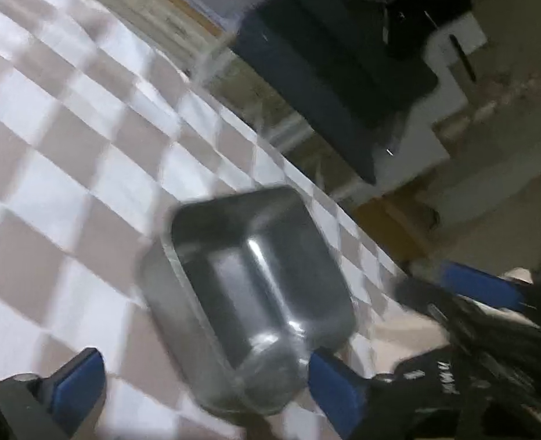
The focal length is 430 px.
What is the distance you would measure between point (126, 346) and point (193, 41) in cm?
177.5

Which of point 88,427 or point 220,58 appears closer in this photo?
point 88,427

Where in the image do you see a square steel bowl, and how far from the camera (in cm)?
[255, 297], 27.5 cm

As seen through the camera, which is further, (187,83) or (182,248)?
(187,83)

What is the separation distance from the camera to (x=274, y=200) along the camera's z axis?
0.27m

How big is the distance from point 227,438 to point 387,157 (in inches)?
79.91

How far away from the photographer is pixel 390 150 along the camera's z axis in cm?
206.5

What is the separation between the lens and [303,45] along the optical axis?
1657mm

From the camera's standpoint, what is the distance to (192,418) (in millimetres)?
195

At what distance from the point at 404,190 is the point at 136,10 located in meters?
1.84

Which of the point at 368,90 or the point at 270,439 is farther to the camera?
the point at 368,90

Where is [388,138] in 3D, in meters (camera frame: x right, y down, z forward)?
(0.570, -0.390, 2.004)

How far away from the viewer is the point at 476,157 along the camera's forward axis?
2.42m

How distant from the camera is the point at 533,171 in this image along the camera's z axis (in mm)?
2396

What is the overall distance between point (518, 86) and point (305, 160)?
3.738 ft

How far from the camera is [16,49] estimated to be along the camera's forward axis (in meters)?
0.21

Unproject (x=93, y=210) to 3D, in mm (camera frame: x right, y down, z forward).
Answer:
(-89, -6, 206)

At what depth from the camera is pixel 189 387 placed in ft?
0.66
